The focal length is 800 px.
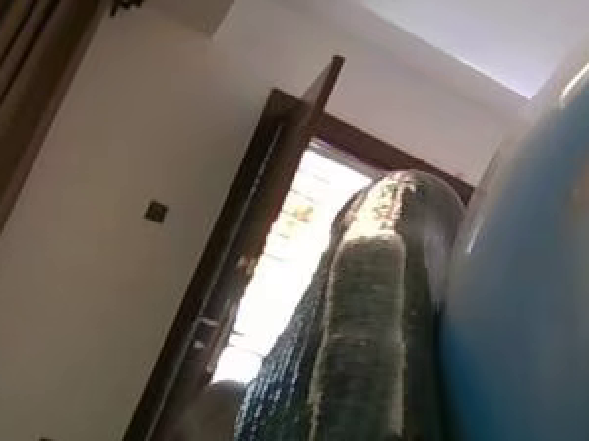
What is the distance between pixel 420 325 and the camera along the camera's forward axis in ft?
0.227

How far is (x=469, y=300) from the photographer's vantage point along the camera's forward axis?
0.068 m

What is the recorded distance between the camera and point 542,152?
63 millimetres

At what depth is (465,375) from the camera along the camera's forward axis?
66 mm

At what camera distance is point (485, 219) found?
0.220 feet

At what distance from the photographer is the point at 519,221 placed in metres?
0.064

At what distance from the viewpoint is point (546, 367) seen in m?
0.063

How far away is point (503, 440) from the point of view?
0.212ft
